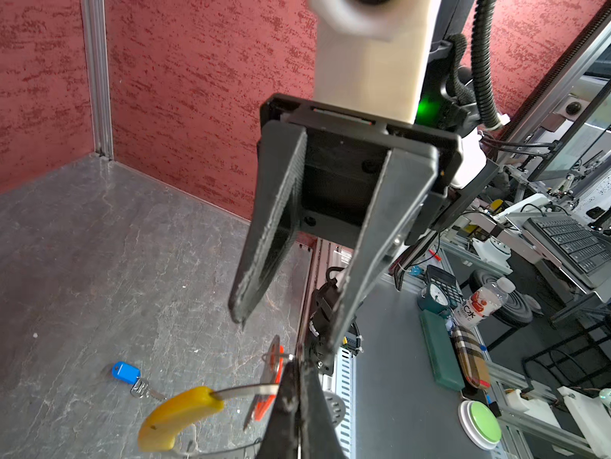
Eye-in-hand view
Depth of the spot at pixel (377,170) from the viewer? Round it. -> It's about 0.12 m away.
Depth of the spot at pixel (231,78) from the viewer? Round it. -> It's about 0.65 m away.
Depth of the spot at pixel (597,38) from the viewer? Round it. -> It's about 0.50 m away.
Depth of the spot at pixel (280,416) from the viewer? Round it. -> It's about 0.07 m away.
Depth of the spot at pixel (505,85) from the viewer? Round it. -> It's about 0.58 m away.
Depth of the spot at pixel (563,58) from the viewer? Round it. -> It's about 0.54 m away.
